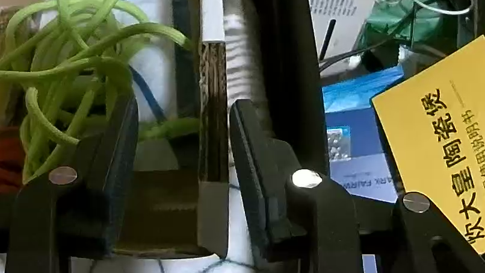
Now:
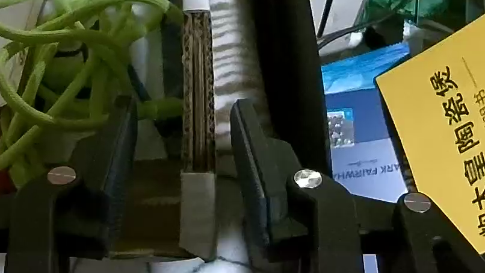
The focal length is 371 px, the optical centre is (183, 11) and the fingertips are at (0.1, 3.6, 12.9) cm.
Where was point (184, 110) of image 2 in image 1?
[200, 128]
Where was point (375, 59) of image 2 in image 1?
[371, 81]
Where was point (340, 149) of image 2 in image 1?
[338, 163]
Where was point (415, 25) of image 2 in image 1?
[409, 50]
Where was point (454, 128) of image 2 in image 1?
[442, 145]
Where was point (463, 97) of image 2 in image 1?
[451, 117]
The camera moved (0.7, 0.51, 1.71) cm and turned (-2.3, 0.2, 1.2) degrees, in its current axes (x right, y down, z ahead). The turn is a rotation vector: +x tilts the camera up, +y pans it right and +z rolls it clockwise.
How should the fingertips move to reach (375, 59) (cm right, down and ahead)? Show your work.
In image 1: (371, 81)
Lens distortion: too large to triangulate
Depth ≈ 17.7 cm
Right of the camera ≈ 10.2 cm
Down from the camera ≈ 2.6 cm
From the fingertips = (right, down, depth) − fingertips = (10.2, 2.6, 17.7) − (0.1, 3.6, 12.9) = (10.1, -1.0, 4.8) cm
Between the fingers? no
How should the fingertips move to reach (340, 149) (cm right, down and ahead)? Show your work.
In image 1: (338, 163)
Lens distortion: too large to triangulate
Depth ≈ 16.1 cm
Right of the camera ≈ 7.7 cm
Down from the camera ≈ 6.8 cm
From the fingertips = (right, down, depth) − fingertips = (7.7, 6.8, 16.1) − (0.1, 3.6, 12.9) = (7.6, 3.2, 3.2) cm
Between the fingers? no
